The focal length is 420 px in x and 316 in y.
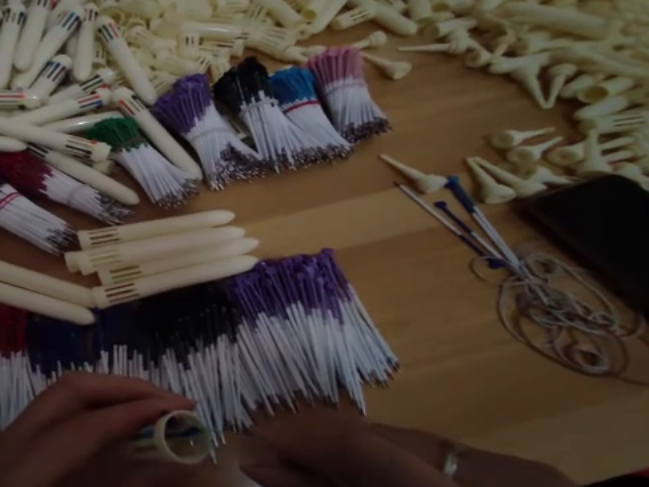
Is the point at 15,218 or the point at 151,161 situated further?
the point at 151,161

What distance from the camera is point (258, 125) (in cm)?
33.1

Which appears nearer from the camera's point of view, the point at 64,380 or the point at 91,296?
the point at 64,380

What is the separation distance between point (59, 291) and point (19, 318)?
3.8cm

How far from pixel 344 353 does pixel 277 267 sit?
7.8cm

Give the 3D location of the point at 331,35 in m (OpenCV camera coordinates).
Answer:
(0.012, -0.288, 0.472)

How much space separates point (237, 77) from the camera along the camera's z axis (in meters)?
0.321

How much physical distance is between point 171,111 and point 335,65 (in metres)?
0.149

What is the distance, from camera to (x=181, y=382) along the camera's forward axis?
0.861 feet

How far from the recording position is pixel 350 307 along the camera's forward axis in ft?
1.049

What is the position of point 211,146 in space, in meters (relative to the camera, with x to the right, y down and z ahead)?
(-0.076, -0.095, 0.313)

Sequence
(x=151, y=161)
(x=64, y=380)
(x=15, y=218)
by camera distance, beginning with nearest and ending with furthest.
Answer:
(x=64, y=380) < (x=15, y=218) < (x=151, y=161)

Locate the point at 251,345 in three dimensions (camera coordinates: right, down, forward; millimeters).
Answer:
(-45, 88, 291)

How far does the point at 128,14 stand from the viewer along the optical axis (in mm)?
342

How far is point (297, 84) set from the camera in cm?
35.8

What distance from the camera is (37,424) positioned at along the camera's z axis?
0.490 feet

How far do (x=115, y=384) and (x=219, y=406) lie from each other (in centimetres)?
10.9

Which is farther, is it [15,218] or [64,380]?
[15,218]

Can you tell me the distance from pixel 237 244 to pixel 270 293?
0.048 metres

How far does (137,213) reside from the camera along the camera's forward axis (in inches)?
12.15

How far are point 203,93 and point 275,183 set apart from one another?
112mm

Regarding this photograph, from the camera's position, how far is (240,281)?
301mm

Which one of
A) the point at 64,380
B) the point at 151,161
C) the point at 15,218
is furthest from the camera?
the point at 151,161
